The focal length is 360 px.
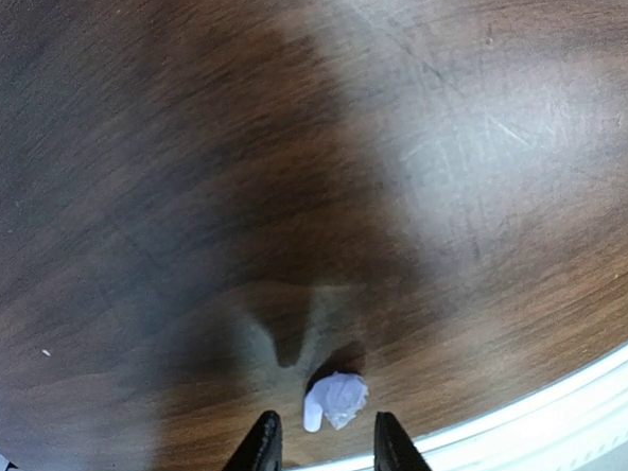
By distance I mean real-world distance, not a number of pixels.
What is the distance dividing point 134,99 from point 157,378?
0.09 m

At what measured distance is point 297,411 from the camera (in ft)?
0.38

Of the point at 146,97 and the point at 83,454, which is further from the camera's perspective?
the point at 83,454

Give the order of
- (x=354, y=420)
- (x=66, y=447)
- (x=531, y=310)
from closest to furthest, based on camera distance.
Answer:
1. (x=531, y=310)
2. (x=354, y=420)
3. (x=66, y=447)

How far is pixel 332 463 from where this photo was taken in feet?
0.44

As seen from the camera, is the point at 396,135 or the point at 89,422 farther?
the point at 89,422

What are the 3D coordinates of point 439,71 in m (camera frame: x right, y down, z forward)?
(0.026, -0.034, 0.065)

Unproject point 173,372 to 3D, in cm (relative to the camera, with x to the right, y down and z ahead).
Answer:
(-4.7, 4.5, 10.7)

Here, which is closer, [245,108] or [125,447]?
[245,108]

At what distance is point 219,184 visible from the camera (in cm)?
7.7

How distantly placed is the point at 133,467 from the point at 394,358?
6.19 inches

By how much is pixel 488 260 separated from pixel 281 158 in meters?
0.06

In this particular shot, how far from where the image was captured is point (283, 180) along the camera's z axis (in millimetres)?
77

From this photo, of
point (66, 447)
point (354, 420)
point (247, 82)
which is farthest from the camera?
point (66, 447)

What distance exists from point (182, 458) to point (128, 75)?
0.16 m

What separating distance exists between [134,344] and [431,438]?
12.0cm

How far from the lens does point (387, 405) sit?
0.11 meters

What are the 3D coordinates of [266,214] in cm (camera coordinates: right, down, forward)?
(-1.1, -0.5, 8.1)

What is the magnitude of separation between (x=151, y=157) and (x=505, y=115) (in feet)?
0.26

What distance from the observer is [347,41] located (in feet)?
0.21

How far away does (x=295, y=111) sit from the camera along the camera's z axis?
0.07m

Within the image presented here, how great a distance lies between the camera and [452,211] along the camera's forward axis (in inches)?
3.15

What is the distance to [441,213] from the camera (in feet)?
0.26
